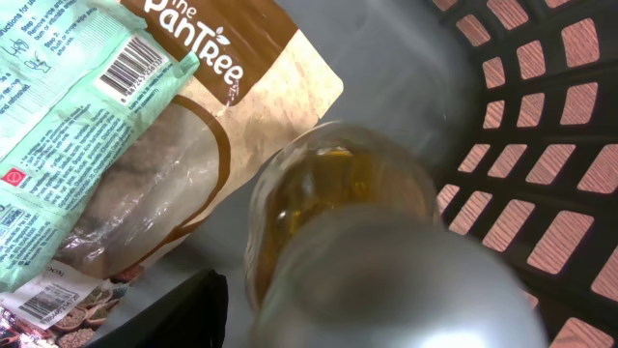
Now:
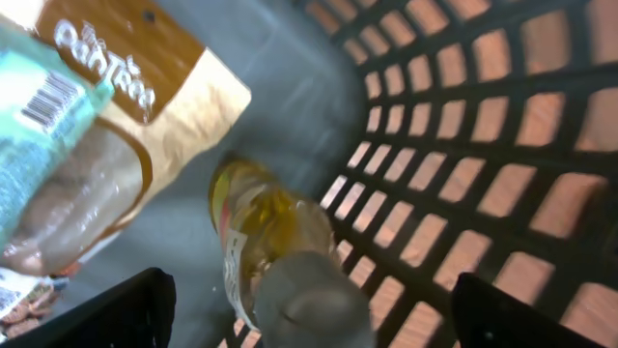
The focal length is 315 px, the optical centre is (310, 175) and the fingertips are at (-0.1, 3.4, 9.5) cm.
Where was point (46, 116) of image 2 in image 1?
[126, 83]
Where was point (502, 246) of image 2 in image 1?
out of view
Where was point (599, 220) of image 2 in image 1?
out of view
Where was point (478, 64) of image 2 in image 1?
out of view
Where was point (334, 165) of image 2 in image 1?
[439, 174]
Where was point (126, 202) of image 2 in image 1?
[198, 200]
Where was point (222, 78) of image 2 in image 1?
[313, 63]
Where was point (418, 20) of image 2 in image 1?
out of view
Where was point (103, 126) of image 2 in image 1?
[183, 105]
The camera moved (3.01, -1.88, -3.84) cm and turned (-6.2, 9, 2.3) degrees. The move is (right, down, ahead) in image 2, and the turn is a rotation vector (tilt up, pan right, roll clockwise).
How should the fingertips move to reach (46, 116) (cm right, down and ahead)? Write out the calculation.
Same point in image 1: (126, 83)
Lens distortion: small
Corrected for the turn = (126, 83) rotated by (6.2, -9, -2.3) degrees = (37, 41)
Disparity in y = 41 - 116 = -75 px
Pixels from centre = 41 - 175 = -134 px
Depth = (focal length * move down - pixels from centre * move ahead) / disparity = (315 * (-1.88) - (-134) * (-3.84)) / (-75) = (-592.2 - 514.56) / (-75) = -1106.76 / (-75) = 14.8 cm
Right of the camera ≈ -12.6 cm
Down from the camera ≈ -2.8 cm
From the fingertips = (right, down, depth) - fingertips = (-12.6, -2.8, 14.8) - (-0.1, 3.4, 9.5) = (-12.5, -6.2, 5.3) cm
Between the fingers? no
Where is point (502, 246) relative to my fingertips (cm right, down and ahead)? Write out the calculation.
Same point in image 1: out of view, so can't triangulate
Depth ≈ 12.1 cm
Right of the camera = (x - centre x) * depth / focal length = (502 - 310) * 12.1 / 315 = 7.4 cm
Down from the camera = (y - centre y) * depth / focal length = (246 - 175) * 12.1 / 315 = 2.7 cm
From the fingertips = (right, down, depth) - fingertips = (7.4, 2.7, 12.1) - (-0.1, 3.4, 9.5) = (7.5, -0.7, 2.6) cm
Between the fingers? no
